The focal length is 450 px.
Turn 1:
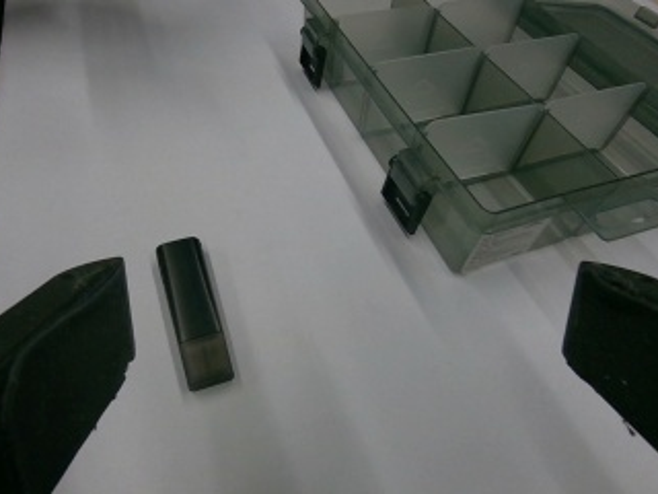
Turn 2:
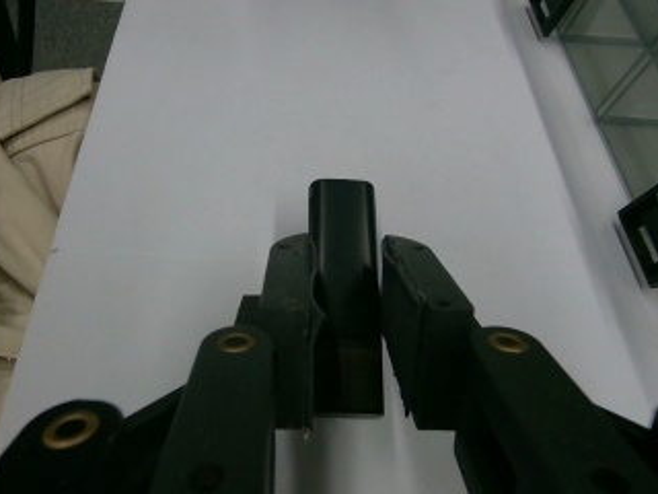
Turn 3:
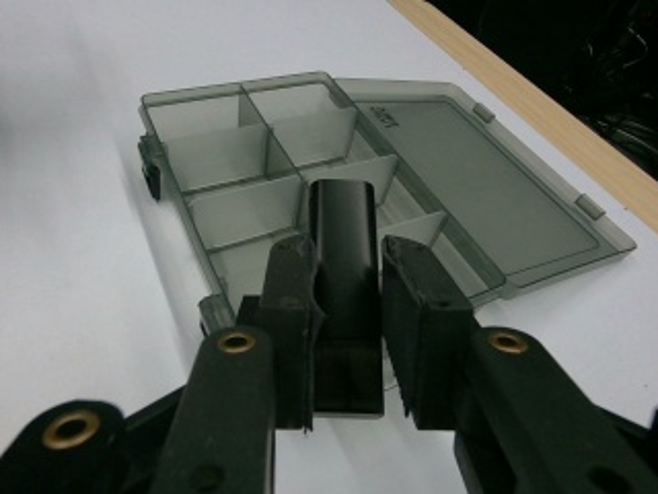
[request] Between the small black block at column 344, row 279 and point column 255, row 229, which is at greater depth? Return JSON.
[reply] {"estimate": "point column 255, row 229"}
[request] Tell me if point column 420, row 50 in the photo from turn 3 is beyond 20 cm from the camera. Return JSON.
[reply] {"estimate": true}
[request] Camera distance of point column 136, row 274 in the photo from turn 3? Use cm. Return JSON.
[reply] {"estimate_cm": 23.4}
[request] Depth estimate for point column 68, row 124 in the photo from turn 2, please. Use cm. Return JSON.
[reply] {"estimate_cm": 22.9}
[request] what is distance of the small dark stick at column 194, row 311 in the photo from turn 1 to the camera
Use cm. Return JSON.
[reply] {"estimate_cm": 16.4}
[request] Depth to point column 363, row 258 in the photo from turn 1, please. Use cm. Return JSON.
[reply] {"estimate_cm": 19.8}
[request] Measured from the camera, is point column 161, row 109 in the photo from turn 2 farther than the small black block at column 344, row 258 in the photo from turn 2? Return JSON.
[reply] {"estimate": true}
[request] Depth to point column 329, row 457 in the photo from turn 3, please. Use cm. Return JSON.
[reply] {"estimate_cm": 19.4}
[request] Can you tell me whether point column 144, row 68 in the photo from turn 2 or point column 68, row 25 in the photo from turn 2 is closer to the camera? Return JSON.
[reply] {"estimate": "point column 144, row 68 in the photo from turn 2"}
